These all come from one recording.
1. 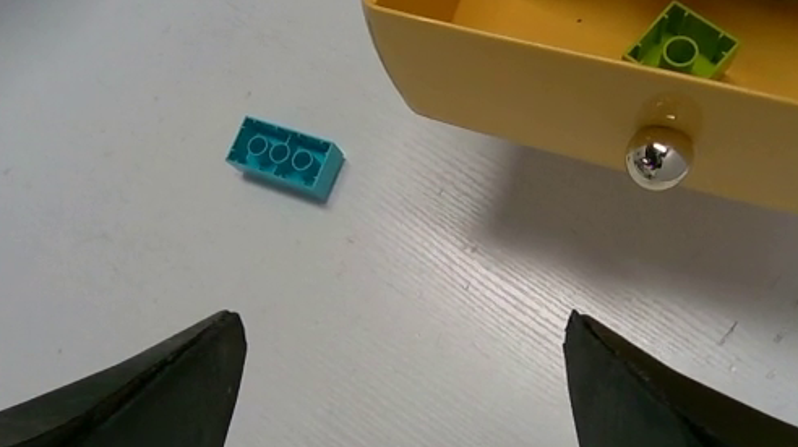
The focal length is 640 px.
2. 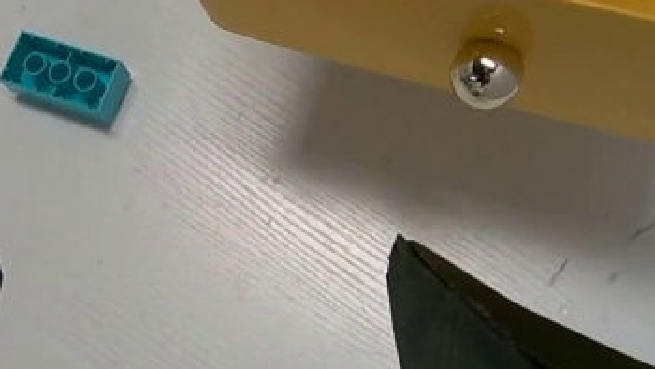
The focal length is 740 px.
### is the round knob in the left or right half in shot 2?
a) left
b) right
b

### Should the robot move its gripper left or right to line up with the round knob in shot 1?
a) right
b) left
a

